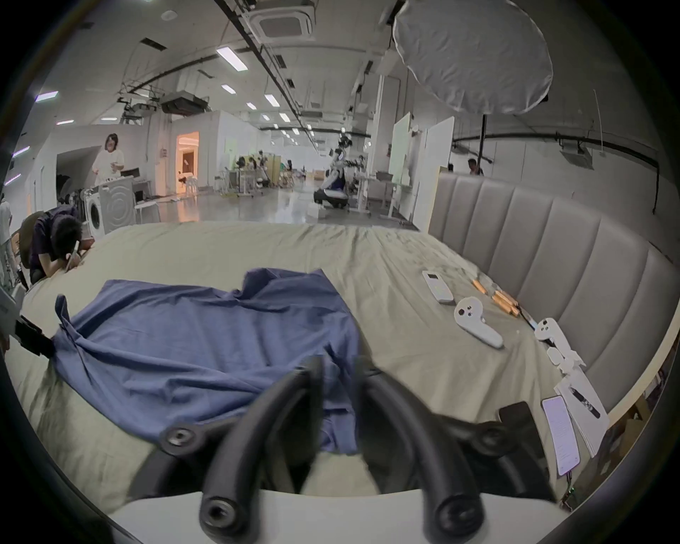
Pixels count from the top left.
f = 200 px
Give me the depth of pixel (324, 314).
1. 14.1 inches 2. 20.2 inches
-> 1
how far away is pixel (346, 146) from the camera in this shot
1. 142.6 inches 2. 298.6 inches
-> 1
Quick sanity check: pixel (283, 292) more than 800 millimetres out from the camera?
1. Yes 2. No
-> 2
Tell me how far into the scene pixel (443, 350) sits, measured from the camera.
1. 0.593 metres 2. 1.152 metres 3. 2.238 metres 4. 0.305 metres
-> 4
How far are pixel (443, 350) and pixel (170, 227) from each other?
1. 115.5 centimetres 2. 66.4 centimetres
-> 1
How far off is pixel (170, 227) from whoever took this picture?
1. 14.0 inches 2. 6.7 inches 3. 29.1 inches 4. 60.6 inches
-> 3
